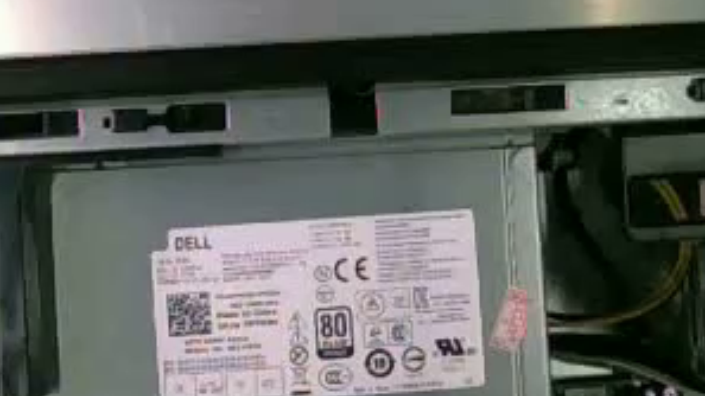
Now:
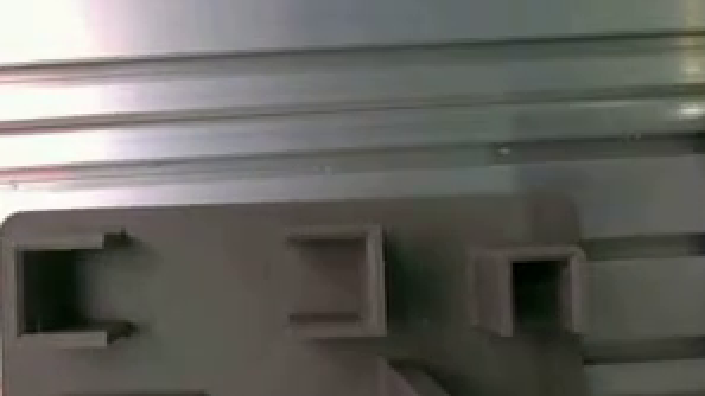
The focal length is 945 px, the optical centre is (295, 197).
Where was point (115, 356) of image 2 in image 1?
out of view
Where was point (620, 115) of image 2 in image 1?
out of view
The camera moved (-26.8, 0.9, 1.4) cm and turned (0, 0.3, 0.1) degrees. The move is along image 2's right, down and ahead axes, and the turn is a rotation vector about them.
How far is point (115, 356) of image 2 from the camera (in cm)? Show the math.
Match in image 1: out of view, so can't triangulate
Depth by eye ≈ 34.9 cm
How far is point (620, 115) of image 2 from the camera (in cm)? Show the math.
Match in image 1: out of view, so can't triangulate
Depth by eye ≈ 36.3 cm
